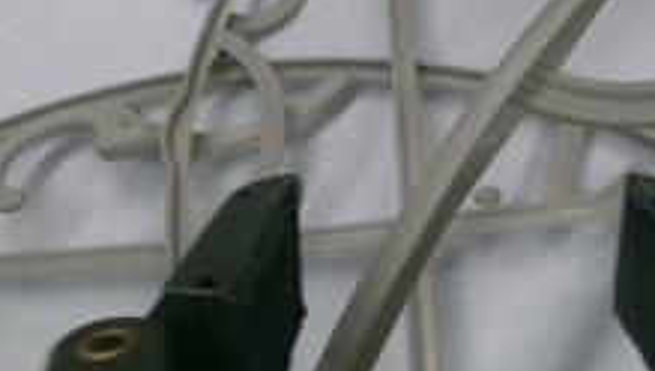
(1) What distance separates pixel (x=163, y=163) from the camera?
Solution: ~300 mm
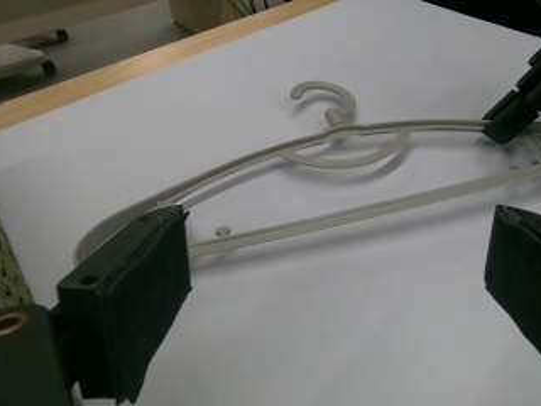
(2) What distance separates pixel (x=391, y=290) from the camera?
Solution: ~229 mm
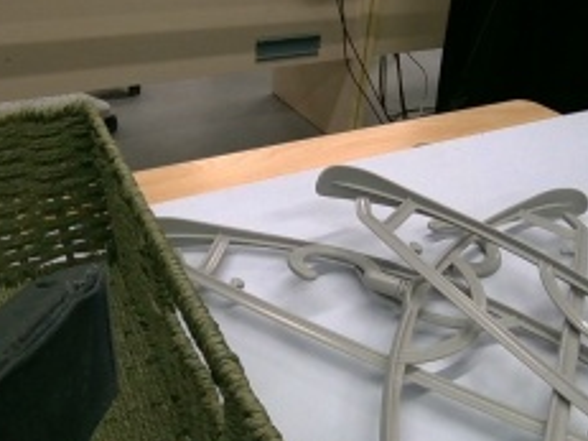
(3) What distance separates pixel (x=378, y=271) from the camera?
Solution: ~382 mm
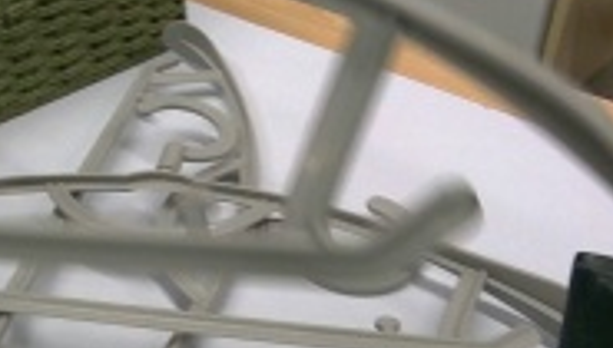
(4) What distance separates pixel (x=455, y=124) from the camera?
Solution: ~472 mm
